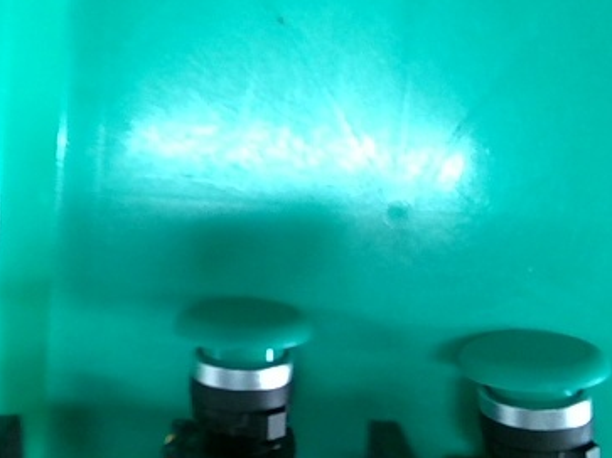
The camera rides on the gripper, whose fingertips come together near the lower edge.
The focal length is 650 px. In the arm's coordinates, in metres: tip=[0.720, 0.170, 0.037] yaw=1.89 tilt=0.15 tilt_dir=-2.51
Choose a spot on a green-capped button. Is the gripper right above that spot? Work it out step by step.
Green-capped button: at (236, 453)
Going straight down, the gripper lands at: (205, 426)
Offset right in the image ≈ 0.008 m
Offset up in the image ≈ -0.008 m
Image right, in the arm's axes = (cos(yaw), sin(yaw)) = (cos(1.89), sin(1.89)) = (-0.314, 0.949)
Image up, in the arm's axes = (-sin(yaw), cos(yaw)) = (-0.949, -0.314)
Move = offset right × image right + offset up × image up = 0.008 × (-0.314, 0.949) + (-0.008) × (-0.949, -0.314) = (0.005, 0.010) m
New position = tip + move = (0.720, 0.170) + (0.005, 0.010) = (0.725, 0.180) m
Distance to move = √(0.005² + 0.010²) = 0.011 m
Lined up (within 0.02 m)? 0.011 < 0.02, so yes
